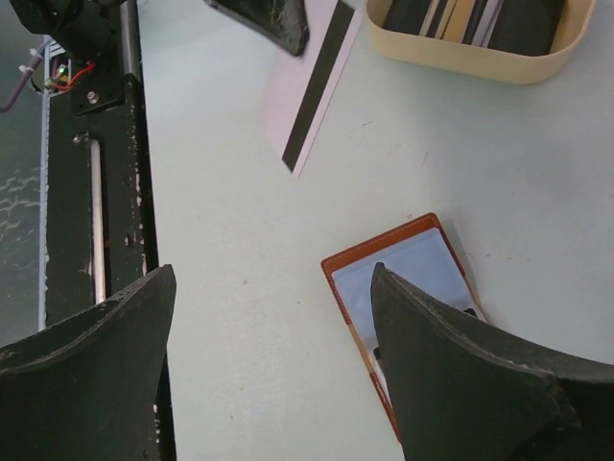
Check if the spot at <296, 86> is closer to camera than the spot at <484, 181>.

yes

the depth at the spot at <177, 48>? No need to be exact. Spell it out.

fifty centimetres

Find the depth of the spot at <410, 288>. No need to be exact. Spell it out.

twelve centimetres

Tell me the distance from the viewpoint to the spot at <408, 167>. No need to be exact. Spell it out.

thirty-nine centimetres

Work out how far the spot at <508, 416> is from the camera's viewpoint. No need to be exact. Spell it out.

six centimetres

